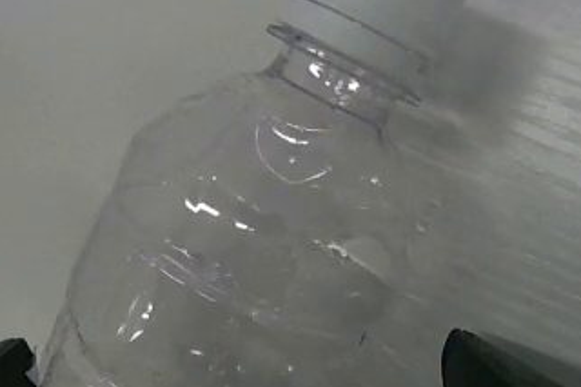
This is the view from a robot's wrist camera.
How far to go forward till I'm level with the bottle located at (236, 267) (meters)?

about 0.011 m

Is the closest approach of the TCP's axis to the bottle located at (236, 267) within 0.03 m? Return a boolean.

true

